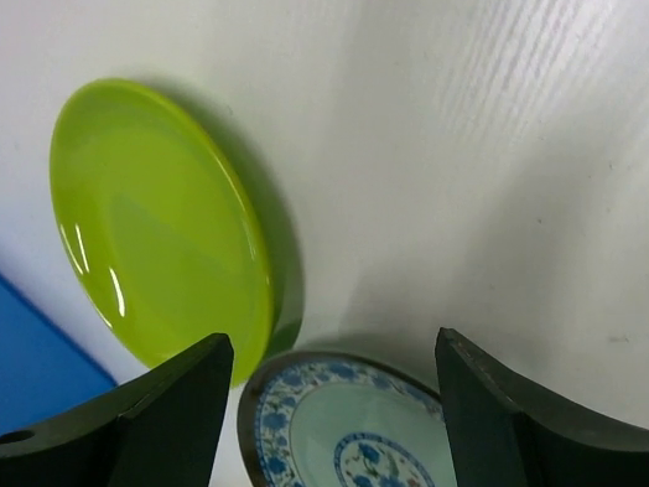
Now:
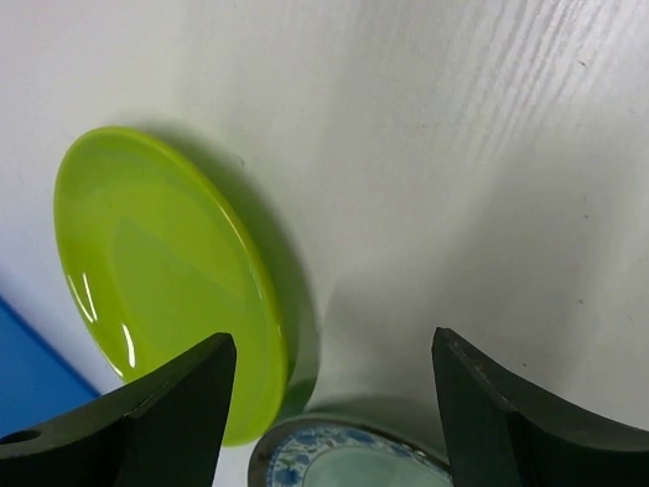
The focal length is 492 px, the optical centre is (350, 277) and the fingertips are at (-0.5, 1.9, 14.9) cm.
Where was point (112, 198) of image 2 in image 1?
[109, 151]
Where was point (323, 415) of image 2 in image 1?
[309, 348]
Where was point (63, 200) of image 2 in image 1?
[59, 151]
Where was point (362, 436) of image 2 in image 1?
[345, 371]
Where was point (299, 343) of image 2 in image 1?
[284, 291]
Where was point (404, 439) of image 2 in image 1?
[384, 365]
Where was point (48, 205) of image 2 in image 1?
[44, 164]
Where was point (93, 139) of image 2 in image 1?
[92, 90]
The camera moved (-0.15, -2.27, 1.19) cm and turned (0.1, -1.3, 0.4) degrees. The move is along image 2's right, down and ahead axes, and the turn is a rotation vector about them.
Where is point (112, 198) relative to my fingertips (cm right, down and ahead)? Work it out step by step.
Match in image 1: (109, 151)
Lens distortion: small
Without the rotation = (109, 151) rotated by (-0.1, 1.3, -0.4) degrees = (122, 155)
Shift in y = 155 - 198 = -43 px
Pixels from centre = 155 - 277 = -122 px
Depth = (focal length · move down - pixels from centre · move ahead) / shift = (492 · (-2.27) - (-122) · 1.19) / (-43) = (-1116.84 - (-145.18)) / (-43) = -971.66 / (-43) = 22.6 cm
Right of the camera = (x - centre x) · depth / focal length = (112 - 350) · 22.6 / 492 = -10.9 cm
Down from the camera = (y - centre y) · depth / focal length = (198 - 277) · 22.6 / 492 = -3.6 cm
Offset = (right, down, depth) - fingertips = (-10.9, -3.6, 22.6) - (-0.5, 1.9, 14.9) = (-10.4, -5.5, 7.7) cm
Between the fingers? no
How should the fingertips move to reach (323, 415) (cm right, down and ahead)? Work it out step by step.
Match in image 1: (309, 348)
Lens distortion: small
Without the rotation = (309, 348) rotated by (-0.1, 1.3, -0.4) degrees = (321, 349)
Shift in y = 349 - 415 = -66 px
Pixels from centre = 349 - 277 = 72 px
Depth = (focal length · move down - pixels from centre · move ahead) / shift = (492 · (-2.27) - 72 · 1.19) / (-66) = (-1116.84 - 85.68) / (-66) = -1202.52 / (-66) = 18.2 cm
Right of the camera = (x - centre x) · depth / focal length = (323 - 350) · 18.2 / 492 = -1.0 cm
Down from the camera = (y - centre y) · depth / focal length = (415 - 277) · 18.2 / 492 = 5.1 cm
Offset = (right, down, depth) - fingertips = (-1.0, 5.1, 18.2) - (-0.5, 1.9, 14.9) = (-0.5, 3.2, 3.3) cm
Between the fingers? no
